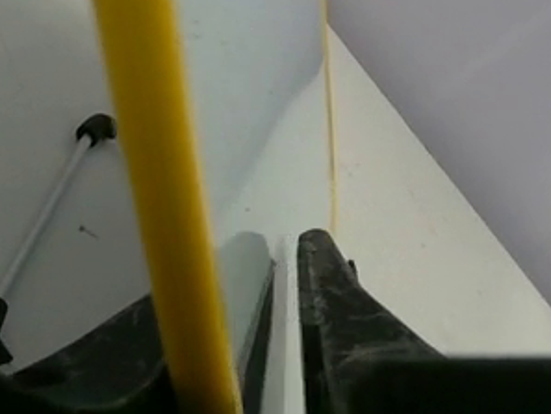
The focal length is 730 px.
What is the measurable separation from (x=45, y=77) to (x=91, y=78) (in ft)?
0.110

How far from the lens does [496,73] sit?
84.1 cm

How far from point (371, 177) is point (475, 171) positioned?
0.301 meters

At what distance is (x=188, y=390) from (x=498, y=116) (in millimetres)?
832

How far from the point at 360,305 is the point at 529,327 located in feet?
2.219

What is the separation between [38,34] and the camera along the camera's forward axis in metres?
0.357

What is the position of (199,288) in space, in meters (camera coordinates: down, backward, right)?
(0.008, -0.073, -0.007)

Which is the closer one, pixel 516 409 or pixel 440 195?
pixel 516 409

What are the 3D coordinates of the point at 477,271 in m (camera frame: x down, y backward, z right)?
(0.063, -0.708, 0.197)

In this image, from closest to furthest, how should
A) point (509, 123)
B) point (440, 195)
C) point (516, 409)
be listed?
point (516, 409) < point (440, 195) < point (509, 123)

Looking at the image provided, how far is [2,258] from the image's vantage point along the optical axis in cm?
25.8

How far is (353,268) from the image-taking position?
1.561 feet

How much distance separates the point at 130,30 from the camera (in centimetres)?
6.0

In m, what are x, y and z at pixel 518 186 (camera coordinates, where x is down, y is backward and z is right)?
(-0.025, -0.870, 0.294)

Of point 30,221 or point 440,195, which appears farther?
point 440,195

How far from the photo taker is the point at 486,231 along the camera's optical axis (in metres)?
0.837

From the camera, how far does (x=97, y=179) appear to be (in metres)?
0.327

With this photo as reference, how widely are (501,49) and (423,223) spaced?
29.0 cm

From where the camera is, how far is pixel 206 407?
0.080m

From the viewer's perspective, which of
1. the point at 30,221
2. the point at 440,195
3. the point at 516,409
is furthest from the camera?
the point at 440,195

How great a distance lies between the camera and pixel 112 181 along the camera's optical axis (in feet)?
1.098

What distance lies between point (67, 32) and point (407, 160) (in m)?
0.444

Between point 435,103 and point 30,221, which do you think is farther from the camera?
point 435,103
